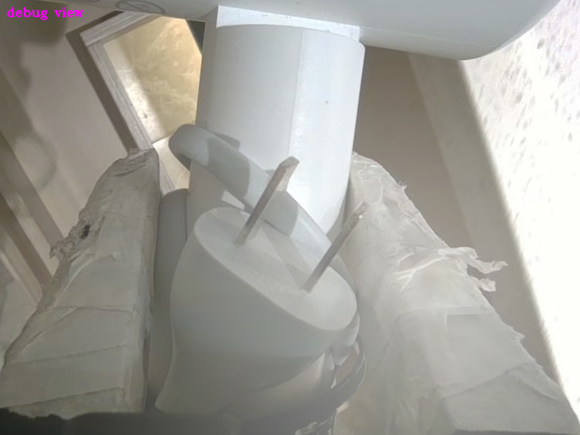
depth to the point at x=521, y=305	33.7 cm
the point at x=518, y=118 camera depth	29.6 cm
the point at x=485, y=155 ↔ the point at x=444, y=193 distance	5.2 cm
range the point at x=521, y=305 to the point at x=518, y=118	11.3 cm
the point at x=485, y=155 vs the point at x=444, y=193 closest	the point at x=485, y=155
